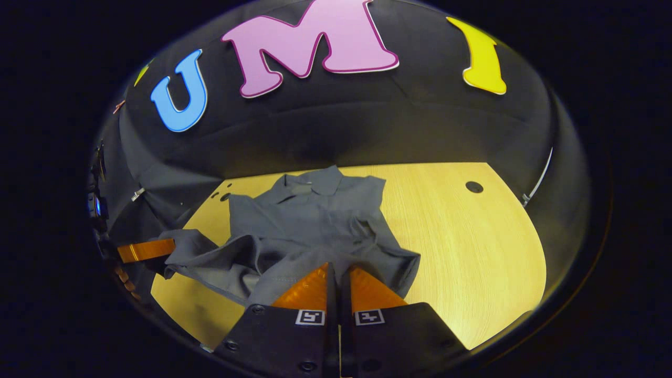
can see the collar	True
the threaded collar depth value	Not found
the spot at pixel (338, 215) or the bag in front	Not in the image
